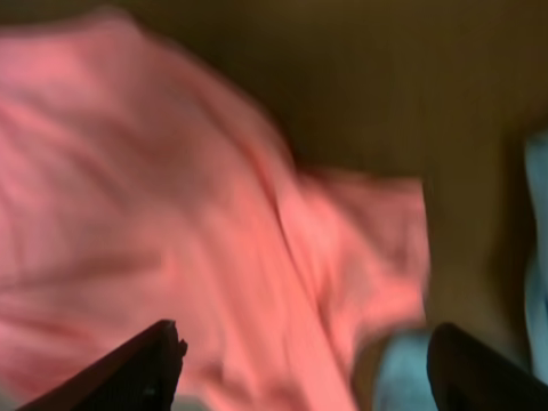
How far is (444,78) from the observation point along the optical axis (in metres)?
0.24

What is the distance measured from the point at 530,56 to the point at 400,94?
0.08 m

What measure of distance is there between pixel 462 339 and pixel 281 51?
0.27m

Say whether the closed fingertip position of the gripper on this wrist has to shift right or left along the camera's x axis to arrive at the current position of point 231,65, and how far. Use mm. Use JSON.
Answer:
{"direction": "left", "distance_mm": 42}

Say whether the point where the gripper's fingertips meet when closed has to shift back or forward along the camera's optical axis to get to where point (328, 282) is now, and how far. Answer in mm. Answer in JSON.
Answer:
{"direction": "forward", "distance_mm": 157}

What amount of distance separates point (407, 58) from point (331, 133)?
0.241 feet

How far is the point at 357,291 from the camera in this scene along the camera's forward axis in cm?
24.7

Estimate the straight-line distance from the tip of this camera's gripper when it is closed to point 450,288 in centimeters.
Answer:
17.1

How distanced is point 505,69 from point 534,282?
136 millimetres

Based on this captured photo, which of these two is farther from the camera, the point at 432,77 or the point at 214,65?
the point at 214,65

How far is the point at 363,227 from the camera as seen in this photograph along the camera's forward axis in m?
0.25

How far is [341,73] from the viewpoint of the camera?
271mm

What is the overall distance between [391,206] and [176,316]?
0.573ft

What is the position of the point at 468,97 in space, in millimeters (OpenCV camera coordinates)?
(129, -72, 235)

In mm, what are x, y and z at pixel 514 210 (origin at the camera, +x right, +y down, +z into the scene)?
(149, 3, 218)

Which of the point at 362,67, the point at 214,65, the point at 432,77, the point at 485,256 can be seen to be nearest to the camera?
the point at 485,256

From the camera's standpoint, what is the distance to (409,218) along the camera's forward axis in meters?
0.24

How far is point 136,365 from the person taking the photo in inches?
2.88

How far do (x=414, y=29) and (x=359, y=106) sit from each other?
66 mm

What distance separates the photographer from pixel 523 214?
0.21 m

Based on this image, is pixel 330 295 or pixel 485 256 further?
pixel 330 295

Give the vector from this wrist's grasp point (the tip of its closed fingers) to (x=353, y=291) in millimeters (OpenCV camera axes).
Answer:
(46, 24, 153)

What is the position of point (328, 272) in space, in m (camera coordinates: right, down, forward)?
(0.038, 0.046, 0.252)

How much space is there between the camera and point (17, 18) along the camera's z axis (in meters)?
0.42

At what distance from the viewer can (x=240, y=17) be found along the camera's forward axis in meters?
0.31

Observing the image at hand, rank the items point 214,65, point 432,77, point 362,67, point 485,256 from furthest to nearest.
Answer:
point 214,65, point 362,67, point 432,77, point 485,256

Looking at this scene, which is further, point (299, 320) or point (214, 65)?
point (214, 65)
